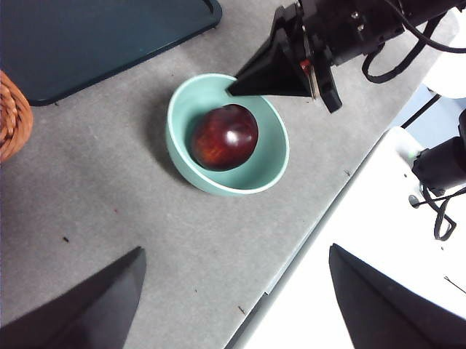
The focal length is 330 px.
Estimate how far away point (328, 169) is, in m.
0.408
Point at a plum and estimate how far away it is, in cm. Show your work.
Location: (224, 137)
Endpoints: (203, 166), (248, 110)
Size in pixels = sqrt((248 - 203)**2 + (166 - 110)**2) = 72 px
Real size ~ 6.8 cm
Depth = focal length * real size / size in pixels = 330 * 6.8 / 72 = 31.2 cm
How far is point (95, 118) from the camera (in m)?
0.305
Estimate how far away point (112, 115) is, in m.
0.313
